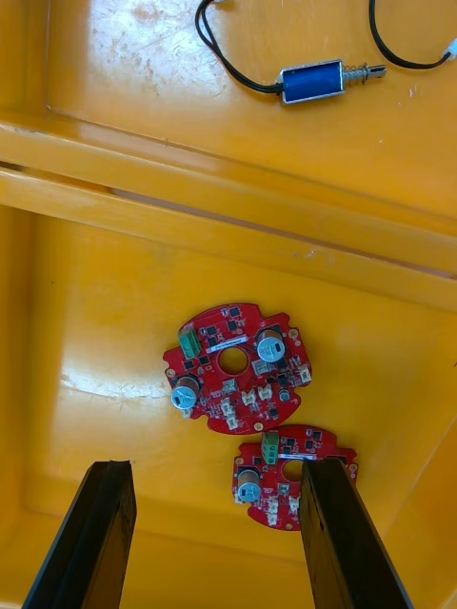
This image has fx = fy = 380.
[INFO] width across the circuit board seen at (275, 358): 3.6 inches
